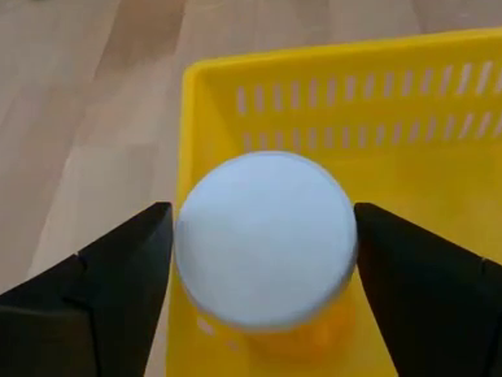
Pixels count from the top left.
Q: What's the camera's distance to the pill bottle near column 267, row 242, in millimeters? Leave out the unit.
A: 95
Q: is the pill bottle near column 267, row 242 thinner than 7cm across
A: Yes.
